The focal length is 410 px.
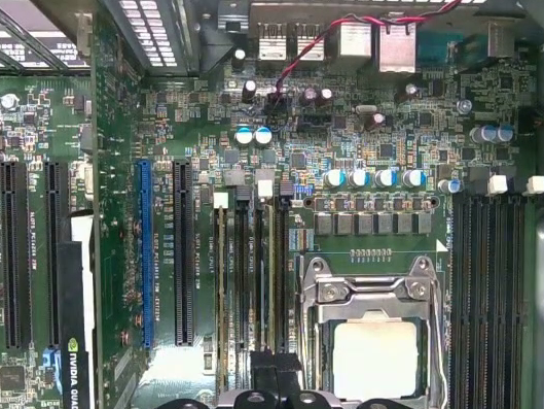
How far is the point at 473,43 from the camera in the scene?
204 millimetres

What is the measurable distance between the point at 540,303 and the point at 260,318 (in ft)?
0.495

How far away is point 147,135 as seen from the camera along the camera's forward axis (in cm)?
20.0

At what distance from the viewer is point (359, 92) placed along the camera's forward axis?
8.37 inches

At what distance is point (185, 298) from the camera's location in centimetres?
19.9

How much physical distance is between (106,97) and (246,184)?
8.5cm

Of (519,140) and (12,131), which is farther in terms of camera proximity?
(519,140)

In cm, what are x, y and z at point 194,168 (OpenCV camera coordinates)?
(-3.9, -1.8, 20.3)

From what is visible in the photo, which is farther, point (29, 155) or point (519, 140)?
point (519, 140)

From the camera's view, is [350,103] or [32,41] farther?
[350,103]

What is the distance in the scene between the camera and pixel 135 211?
176 mm

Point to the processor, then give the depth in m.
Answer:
[375, 358], 0.207 m

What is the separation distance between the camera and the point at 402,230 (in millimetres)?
209

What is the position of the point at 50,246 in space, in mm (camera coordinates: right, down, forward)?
(-107, 20, 190)

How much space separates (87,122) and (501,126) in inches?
8.20

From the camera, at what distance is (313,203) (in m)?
0.210

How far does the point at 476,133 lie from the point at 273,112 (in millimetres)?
106

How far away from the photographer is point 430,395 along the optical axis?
0.214 m
